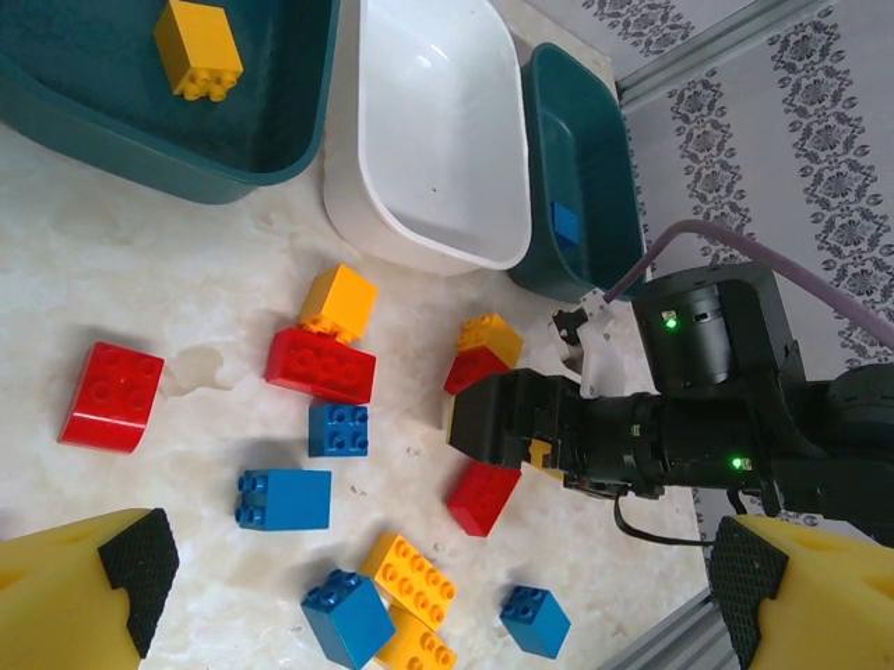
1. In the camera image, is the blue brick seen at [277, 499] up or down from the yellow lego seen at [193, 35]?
Down.
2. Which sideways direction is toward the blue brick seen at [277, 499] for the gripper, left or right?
Left.
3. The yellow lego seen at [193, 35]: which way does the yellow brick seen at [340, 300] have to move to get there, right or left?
Left.
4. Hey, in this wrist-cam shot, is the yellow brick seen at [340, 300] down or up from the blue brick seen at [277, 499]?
Up.
